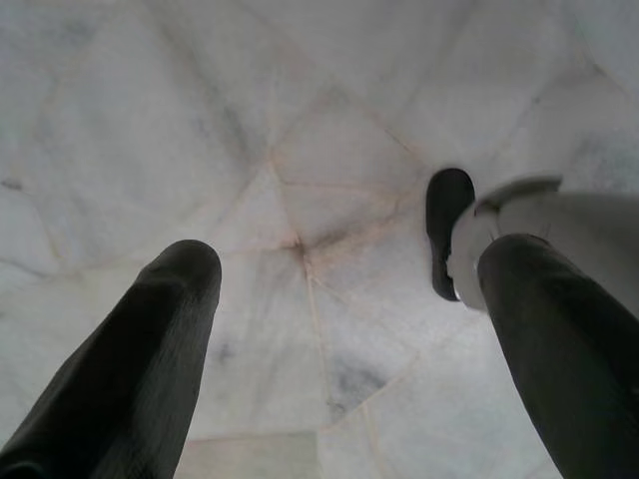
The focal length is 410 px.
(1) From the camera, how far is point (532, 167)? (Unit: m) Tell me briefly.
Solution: Point (532, 167) appears at a camera distance of 0.561 m.
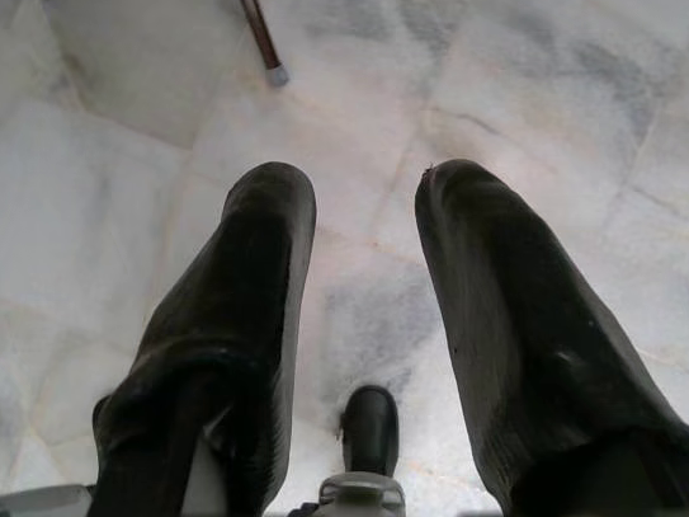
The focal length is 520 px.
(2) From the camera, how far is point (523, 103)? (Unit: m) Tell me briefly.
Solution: Point (523, 103) appears at a camera distance of 0.657 m.
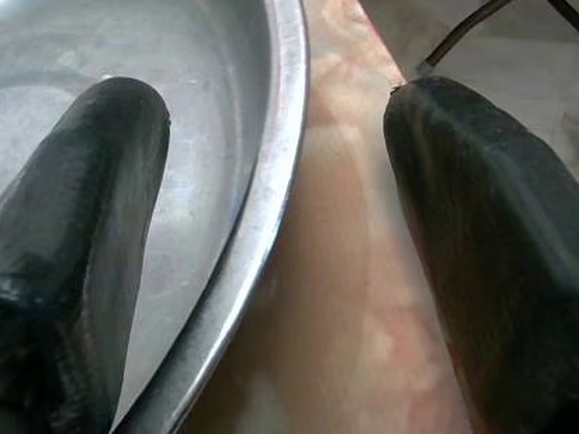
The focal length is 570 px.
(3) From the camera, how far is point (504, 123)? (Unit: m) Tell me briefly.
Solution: Point (504, 123) appears at a camera distance of 0.073 m.
